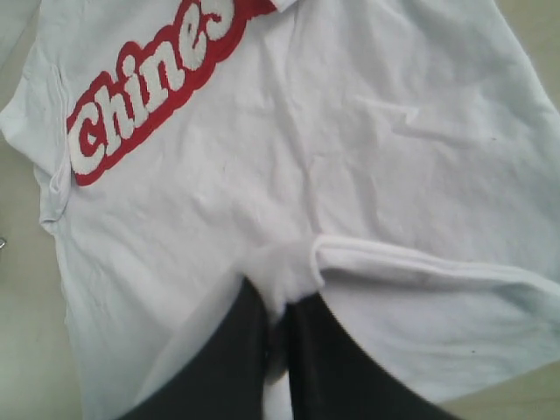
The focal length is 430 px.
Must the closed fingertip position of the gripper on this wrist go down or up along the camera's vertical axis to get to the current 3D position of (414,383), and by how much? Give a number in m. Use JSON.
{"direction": "down", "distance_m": 0.050}

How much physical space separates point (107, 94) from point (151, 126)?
2.86 inches

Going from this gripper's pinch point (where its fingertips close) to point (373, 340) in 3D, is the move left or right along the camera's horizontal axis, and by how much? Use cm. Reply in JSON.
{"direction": "right", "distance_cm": 4.1}

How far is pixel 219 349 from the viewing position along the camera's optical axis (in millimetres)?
80

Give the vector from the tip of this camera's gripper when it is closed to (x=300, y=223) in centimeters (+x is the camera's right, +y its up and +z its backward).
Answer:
(1.0, 1.7, -11.0)

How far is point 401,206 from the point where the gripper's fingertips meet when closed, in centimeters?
9.6

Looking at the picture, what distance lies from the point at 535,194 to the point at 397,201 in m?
0.054

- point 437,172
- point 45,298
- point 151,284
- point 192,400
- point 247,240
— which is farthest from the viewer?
point 45,298

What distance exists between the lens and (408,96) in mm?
193

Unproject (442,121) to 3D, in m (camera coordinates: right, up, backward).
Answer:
(0.069, 0.030, -0.183)

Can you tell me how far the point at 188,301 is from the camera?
293 millimetres

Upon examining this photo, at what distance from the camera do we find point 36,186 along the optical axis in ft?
1.658

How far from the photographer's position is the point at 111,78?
362 mm

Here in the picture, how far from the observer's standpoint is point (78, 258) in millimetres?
403

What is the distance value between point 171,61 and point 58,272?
27.9cm

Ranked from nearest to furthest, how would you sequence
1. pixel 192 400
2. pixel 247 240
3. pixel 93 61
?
1. pixel 192 400
2. pixel 247 240
3. pixel 93 61

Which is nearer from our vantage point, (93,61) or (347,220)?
(347,220)

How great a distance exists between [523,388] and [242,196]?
164 millimetres

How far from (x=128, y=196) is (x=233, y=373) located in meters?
0.293

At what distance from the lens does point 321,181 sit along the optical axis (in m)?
0.222

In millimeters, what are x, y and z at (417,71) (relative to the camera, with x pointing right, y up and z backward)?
(61, 53, -189)

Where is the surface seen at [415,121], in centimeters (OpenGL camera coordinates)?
(6.0, 3.1, -19.0)

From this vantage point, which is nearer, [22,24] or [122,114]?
[122,114]

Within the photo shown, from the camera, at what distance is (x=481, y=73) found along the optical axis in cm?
17.5

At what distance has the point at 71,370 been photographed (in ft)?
1.405

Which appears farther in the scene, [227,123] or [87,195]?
[87,195]

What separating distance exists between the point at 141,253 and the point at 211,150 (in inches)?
4.30
